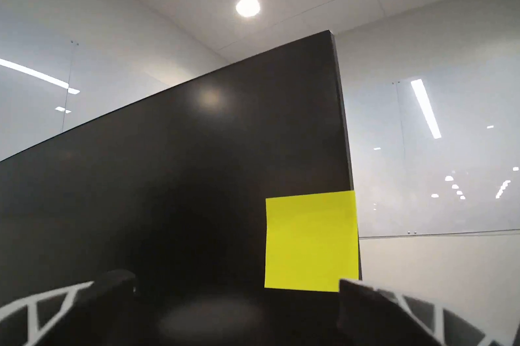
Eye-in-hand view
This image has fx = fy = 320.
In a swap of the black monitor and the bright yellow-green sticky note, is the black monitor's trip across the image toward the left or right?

Right

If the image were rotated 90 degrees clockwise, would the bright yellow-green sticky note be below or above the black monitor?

Below

